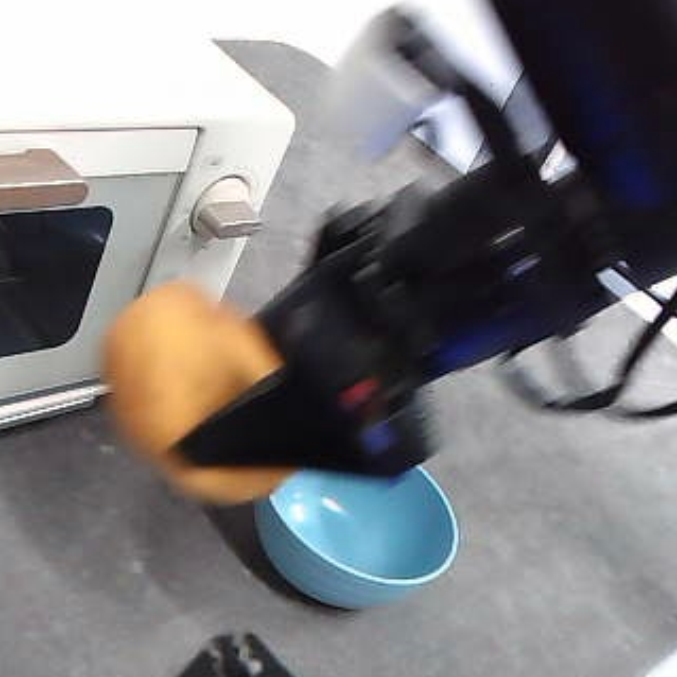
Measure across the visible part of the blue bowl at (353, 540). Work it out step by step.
Physical span ≈ 11.1 cm
Edges: (263, 542), (458, 535)
Apparent span = sqrt((458 - 263)^2 + (542 - 535)^2) = 195 px
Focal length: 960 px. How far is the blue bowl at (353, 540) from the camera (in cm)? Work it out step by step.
Depth = focal length * physical span / apparent span = 960 * 11.1 / 195 = 54.6 cm
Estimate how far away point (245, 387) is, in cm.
33.9
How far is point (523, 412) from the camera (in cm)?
77.8
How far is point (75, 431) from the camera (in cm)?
57.4
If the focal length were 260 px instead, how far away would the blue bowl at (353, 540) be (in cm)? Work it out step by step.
Depth = focal length * physical span / apparent span = 260 * 11.1 / 195 = 14.8 cm
